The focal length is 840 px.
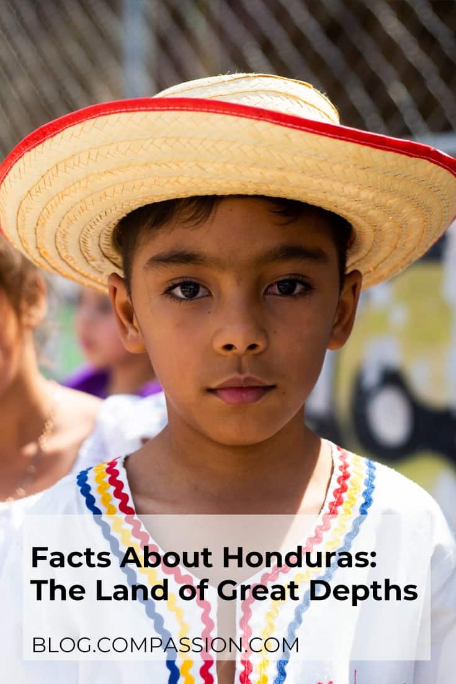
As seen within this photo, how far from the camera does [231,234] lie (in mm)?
1486

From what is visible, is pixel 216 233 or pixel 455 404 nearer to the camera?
pixel 216 233

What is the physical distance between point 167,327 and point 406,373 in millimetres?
2400

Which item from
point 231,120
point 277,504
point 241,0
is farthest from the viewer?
point 241,0

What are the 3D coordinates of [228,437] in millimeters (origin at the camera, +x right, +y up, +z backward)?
(0, -171, -1509)

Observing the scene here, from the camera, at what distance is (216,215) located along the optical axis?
1.51 metres

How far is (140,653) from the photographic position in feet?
4.79

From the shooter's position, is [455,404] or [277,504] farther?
[455,404]

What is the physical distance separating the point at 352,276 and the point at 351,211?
7.9 inches

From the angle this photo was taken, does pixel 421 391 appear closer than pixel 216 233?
No

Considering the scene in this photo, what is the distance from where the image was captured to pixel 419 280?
3711 millimetres

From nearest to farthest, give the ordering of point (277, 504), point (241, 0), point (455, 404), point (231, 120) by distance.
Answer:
point (231, 120)
point (277, 504)
point (455, 404)
point (241, 0)

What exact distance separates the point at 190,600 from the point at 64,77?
14.6 feet

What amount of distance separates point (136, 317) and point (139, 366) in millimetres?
2682

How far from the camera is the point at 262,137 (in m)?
1.37

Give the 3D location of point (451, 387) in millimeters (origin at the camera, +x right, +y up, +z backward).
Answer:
(944, -193, -3555)

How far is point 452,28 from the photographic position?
3908 mm

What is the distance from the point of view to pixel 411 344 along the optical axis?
3.75 m

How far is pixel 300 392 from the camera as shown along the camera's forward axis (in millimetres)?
1540

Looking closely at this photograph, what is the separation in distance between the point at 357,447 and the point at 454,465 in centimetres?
61

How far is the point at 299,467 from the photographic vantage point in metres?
1.69

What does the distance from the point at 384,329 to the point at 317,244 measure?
93.3 inches

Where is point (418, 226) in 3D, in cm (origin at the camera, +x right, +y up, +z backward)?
(39, 24, -173)
